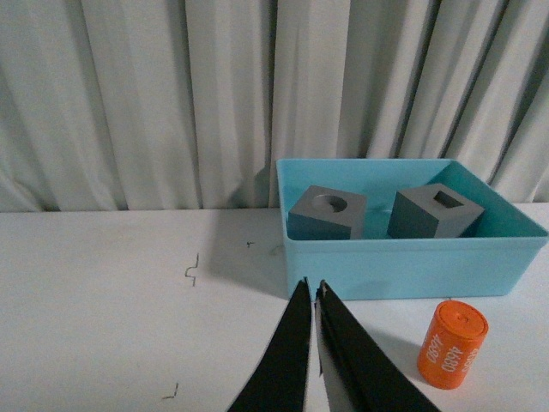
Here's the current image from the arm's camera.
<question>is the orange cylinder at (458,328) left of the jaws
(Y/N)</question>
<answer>N.</answer>
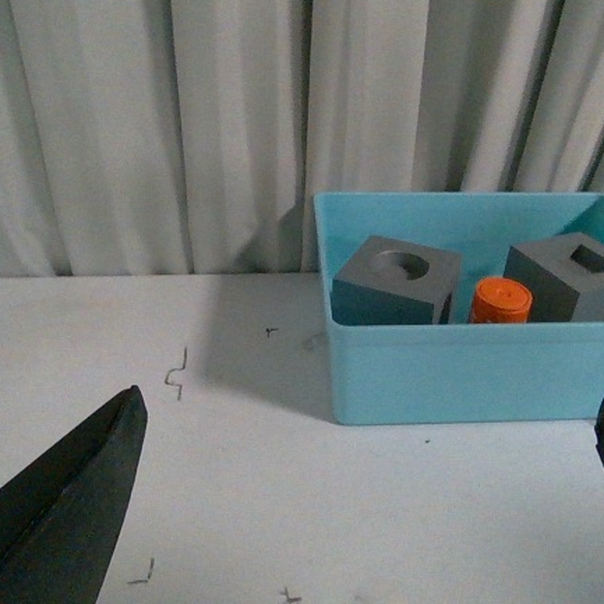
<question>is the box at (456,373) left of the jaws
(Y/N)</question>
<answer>N.</answer>
